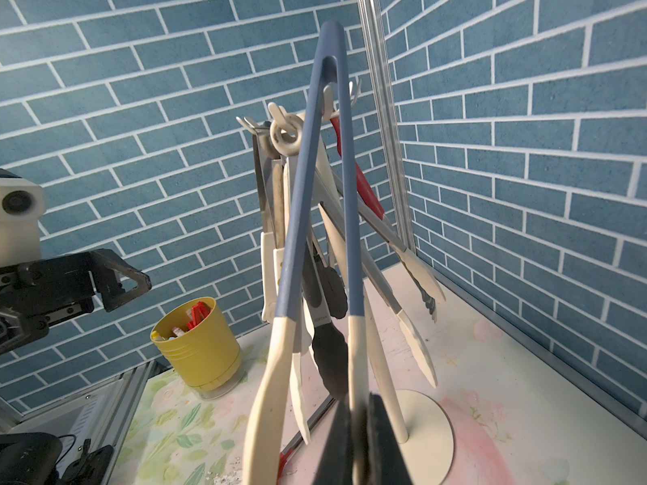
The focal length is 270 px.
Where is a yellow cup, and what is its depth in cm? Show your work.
Location: (203, 354)
Edge pixels: (174, 309), (230, 379)
Span in the image = √((230 − 174)² + (379 − 309)²) = 90 px
True span ≈ 17.5 cm
Distance from the camera = focal length × true span / span in the image = 270 × 17.5 / 90 = 52.5 cm
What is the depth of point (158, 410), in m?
0.552
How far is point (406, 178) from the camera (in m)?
0.730
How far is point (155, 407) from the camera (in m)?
0.562
